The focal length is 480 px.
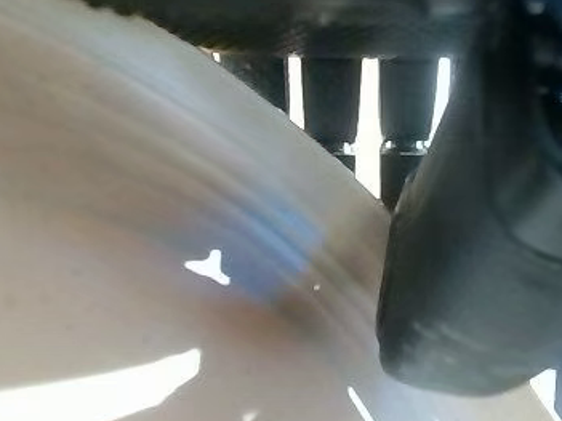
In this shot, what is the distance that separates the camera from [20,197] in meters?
0.114

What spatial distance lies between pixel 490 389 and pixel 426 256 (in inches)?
1.09

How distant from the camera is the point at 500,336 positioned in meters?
0.062

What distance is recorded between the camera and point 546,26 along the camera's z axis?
4.8cm

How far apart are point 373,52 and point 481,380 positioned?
0.053 m

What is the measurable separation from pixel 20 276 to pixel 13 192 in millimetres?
18

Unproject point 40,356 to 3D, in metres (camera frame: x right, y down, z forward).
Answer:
(-0.042, 0.027, 0.102)

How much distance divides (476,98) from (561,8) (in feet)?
0.044

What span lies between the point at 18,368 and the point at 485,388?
8.1 centimetres

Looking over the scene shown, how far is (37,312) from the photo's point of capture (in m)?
0.106

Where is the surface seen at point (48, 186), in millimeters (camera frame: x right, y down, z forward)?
(-47, -5, 115)

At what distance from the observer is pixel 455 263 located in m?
0.059

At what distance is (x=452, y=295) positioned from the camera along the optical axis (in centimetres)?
6.2

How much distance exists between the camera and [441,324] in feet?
0.215

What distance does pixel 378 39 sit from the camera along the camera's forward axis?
0.065 metres

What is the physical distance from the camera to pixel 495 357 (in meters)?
0.066

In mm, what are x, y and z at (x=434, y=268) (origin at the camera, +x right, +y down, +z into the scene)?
(20, 8, 63)

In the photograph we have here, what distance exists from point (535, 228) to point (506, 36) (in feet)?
0.071
